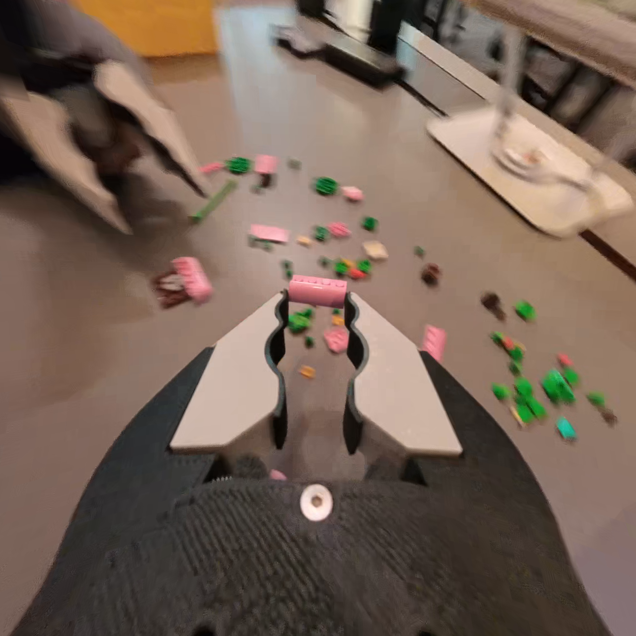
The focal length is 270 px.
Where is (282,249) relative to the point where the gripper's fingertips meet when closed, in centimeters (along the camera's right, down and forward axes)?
(-3.4, -5.2, 10.5)

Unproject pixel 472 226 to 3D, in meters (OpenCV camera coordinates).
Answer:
(0.169, -0.101, 0.292)

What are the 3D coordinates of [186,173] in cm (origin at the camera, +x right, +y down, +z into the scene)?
(-10.0, -11.0, 20.3)

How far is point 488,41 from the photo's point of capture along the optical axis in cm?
232.6

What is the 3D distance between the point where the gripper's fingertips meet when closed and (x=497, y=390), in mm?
162

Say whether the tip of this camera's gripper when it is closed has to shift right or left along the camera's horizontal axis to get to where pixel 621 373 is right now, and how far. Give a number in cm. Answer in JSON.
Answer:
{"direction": "right", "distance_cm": 25.3}

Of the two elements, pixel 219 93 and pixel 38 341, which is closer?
pixel 38 341

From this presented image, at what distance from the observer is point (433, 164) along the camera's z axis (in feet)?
1.114

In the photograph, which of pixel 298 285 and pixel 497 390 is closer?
pixel 298 285

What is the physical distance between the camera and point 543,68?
7.249ft

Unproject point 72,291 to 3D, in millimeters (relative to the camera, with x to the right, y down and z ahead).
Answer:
(-202, -21, 219)

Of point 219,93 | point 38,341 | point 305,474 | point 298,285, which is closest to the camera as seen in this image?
point 298,285

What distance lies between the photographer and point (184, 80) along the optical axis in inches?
15.23

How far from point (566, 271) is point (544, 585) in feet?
1.079

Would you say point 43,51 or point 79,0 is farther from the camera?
point 79,0

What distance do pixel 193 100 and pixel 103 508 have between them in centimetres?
47.6

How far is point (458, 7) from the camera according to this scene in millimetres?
2129

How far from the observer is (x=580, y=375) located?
0.719ft

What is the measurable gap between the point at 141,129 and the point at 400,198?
0.817 feet

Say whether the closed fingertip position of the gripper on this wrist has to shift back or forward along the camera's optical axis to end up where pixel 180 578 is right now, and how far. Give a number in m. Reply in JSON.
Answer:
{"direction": "back", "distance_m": 0.112}

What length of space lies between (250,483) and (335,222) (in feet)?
0.861

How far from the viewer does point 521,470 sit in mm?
59

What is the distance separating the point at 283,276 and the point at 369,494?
0.686 feet

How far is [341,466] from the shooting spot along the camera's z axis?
176mm

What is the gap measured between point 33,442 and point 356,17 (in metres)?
0.847

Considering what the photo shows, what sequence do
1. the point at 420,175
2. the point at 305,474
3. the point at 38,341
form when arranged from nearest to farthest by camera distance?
1. the point at 305,474
2. the point at 38,341
3. the point at 420,175

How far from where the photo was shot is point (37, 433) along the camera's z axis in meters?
0.171
